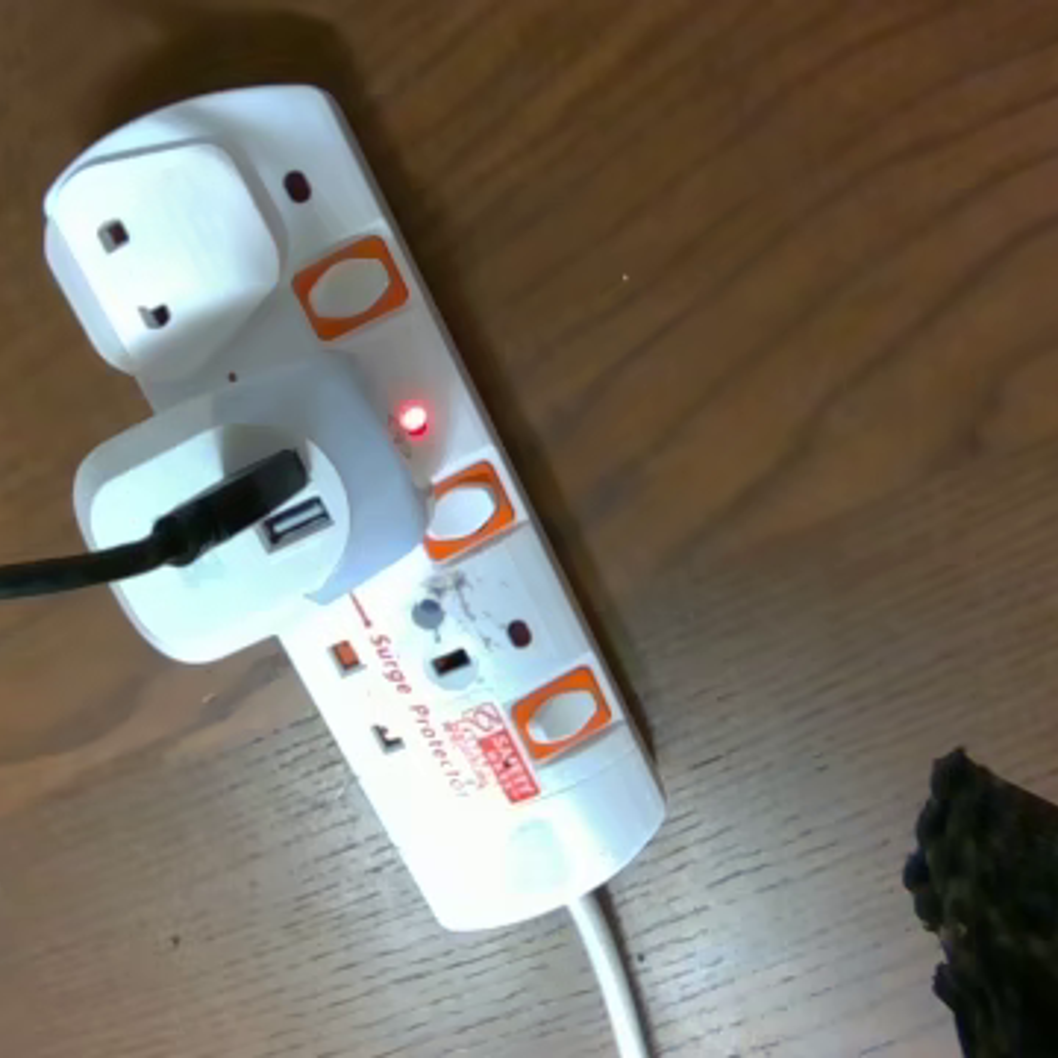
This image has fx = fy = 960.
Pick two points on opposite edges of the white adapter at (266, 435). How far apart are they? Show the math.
Real span ≈ 20.5 cm
Opposite edges: (120, 131), (503, 925)
Apparent span = √((503 - 120)² + (925 - 131)²) = 882 px
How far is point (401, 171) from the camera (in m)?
0.22
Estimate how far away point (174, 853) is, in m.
0.28
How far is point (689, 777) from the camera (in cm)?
25.0
